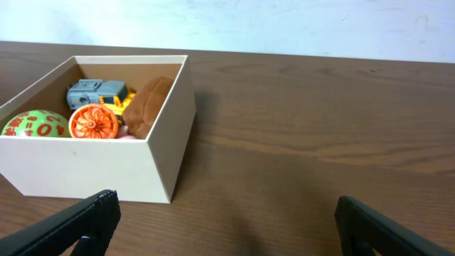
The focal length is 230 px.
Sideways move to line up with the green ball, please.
Left 0.199 m
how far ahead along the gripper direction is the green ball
0.146 m
